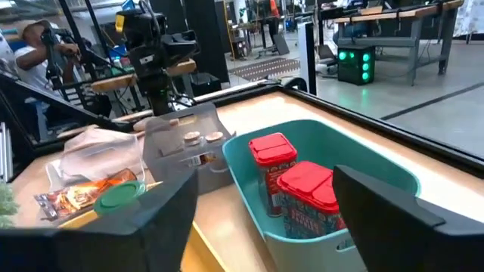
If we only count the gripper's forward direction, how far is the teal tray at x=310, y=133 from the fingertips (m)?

The along-axis distance from the fingertips to the teal tray at x=310, y=133 works out to 0.235 m.

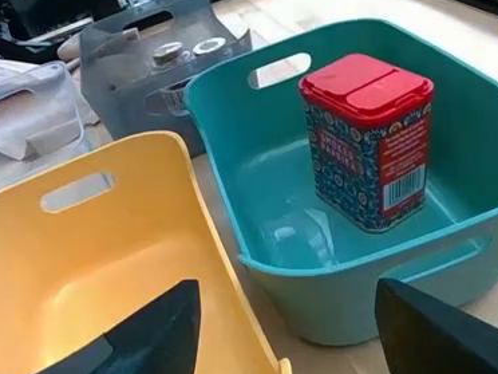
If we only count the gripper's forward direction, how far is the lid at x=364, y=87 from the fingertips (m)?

The along-axis distance from the fingertips to the lid at x=364, y=87 works out to 0.143 m.

